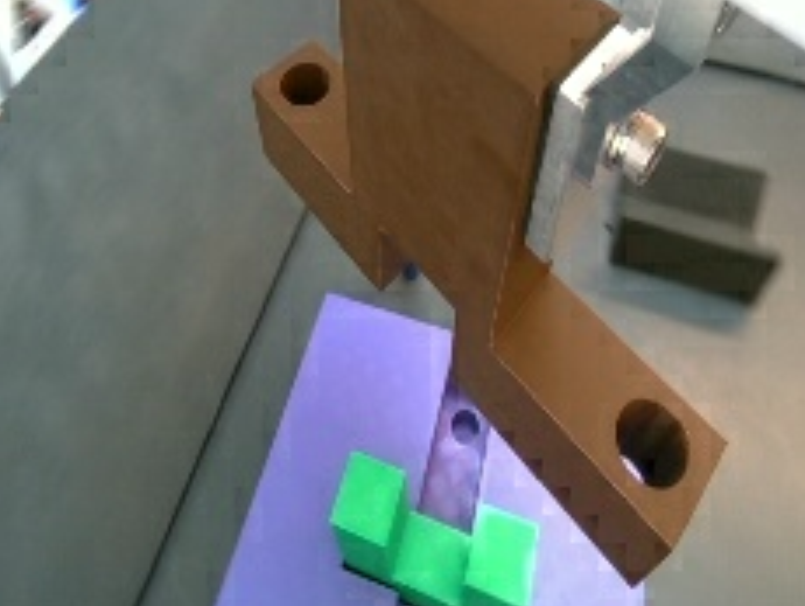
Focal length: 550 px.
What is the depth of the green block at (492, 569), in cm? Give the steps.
Real size: about 3.1 cm
Opposite edges: (467, 566), (532, 576)
Apparent size = sqrt((532 - 467)^2 + (576 - 566)^2) = 66 px
Distance from the camera = focal length * real size / apparent size = 550 * 3.1 / 66 = 25.8 cm
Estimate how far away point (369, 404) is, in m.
0.362
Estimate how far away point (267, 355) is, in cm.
44.3
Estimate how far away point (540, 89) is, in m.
0.113
